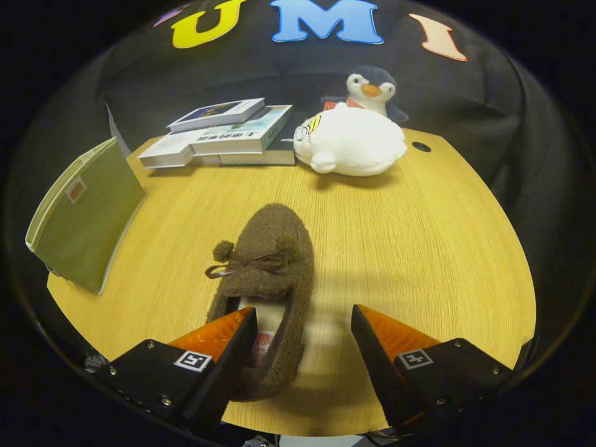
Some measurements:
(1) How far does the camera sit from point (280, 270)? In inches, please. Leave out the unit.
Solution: 6.6
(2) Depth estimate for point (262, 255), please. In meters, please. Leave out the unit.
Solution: 0.168
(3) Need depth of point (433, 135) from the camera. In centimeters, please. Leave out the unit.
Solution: 48.0
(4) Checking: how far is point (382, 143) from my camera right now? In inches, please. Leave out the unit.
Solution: 10.6
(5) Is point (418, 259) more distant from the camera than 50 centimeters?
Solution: No.
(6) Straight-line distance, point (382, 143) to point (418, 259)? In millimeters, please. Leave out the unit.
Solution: 199
